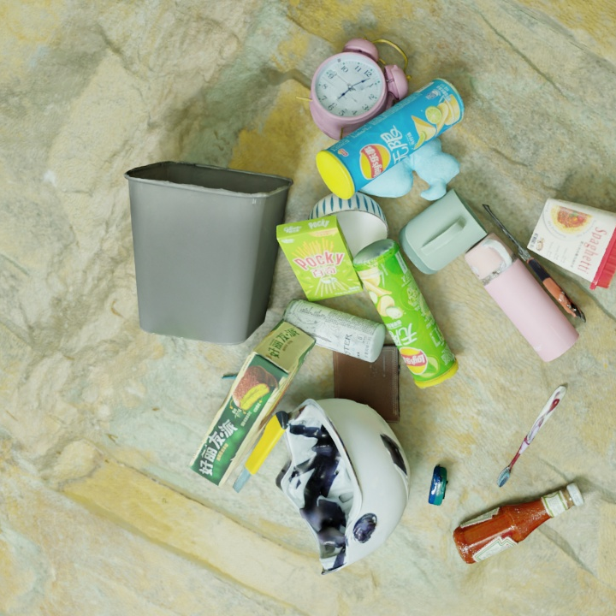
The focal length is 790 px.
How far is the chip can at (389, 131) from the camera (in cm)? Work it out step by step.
Edge pixels: (323, 182), (459, 94)
True size across the line of sight ≈ 21.8 cm
Size in pixels = √((459 − 323)² + (182 − 94)²) = 162 px
Depth = focal length × true size ÷ size in pixels = 790 × 21.8 ÷ 162 = 106.3 cm
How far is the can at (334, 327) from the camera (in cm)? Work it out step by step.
Edge pixels: (283, 313), (383, 345)
True size across the line of sight ≈ 15.3 cm
Size in pixels = √((383 − 283)² + (345 − 313)²) = 105 px
Depth = focal length × true size ÷ size in pixels = 790 × 15.3 ÷ 105 = 115.1 cm
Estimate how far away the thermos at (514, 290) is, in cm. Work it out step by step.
Edge pixels: (478, 243), (565, 352)
True size across the line of sight ≈ 19.9 cm
Size in pixels = √((565 − 478)² + (352 − 243)²) = 139 px
Depth = focal length × true size ÷ size in pixels = 790 × 19.9 ÷ 139 = 113.1 cm
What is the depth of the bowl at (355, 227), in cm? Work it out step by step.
Edge pixels: (327, 195), (378, 240)
True size across the line of sight ≈ 9.7 cm
Size in pixels = √((378 − 327)² + (240 − 195)²) = 68 px
Depth = focal length × true size ÷ size in pixels = 790 × 9.7 ÷ 68 = 112.7 cm
